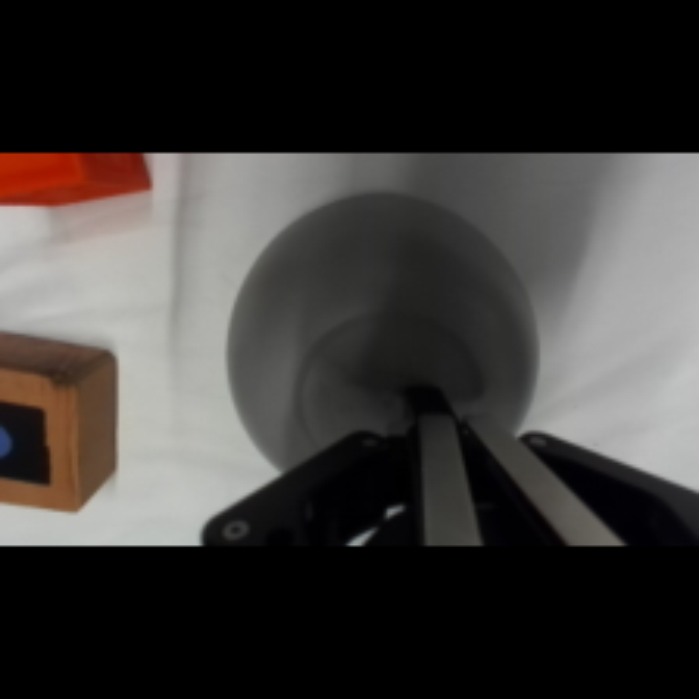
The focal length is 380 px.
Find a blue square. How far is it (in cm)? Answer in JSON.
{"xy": [54, 422], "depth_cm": 19.7}
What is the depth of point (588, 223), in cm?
20.1
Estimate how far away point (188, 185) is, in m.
0.193
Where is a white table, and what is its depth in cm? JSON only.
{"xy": [625, 235], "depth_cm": 20.3}
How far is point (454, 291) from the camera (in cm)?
14.8
